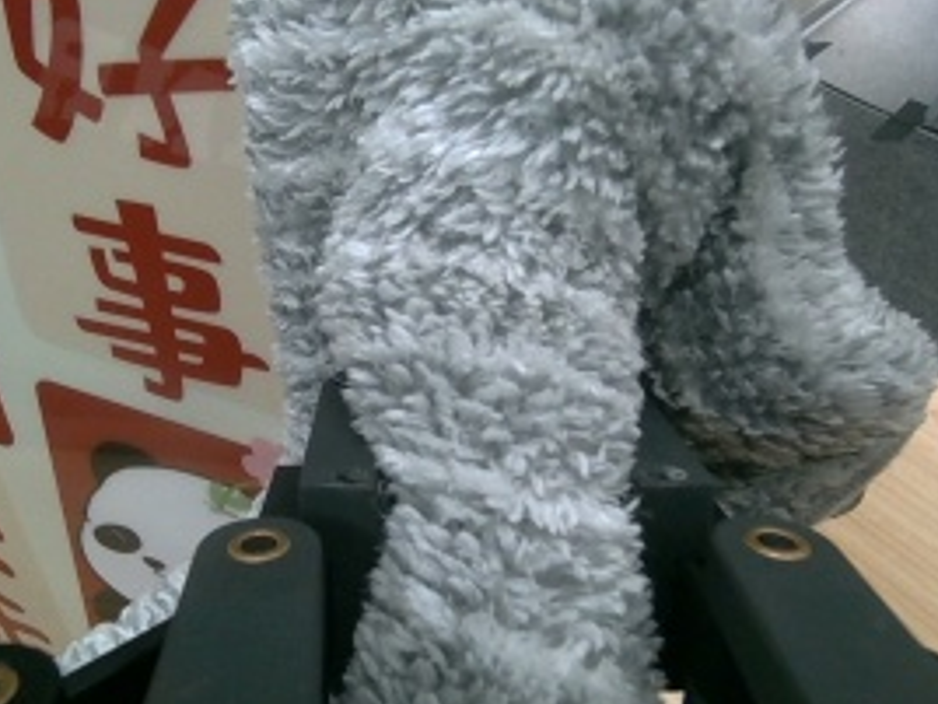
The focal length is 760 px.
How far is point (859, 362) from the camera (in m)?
0.084
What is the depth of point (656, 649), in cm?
7.8
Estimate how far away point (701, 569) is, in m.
0.074
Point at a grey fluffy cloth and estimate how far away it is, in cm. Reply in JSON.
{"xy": [544, 148], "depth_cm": 7.7}
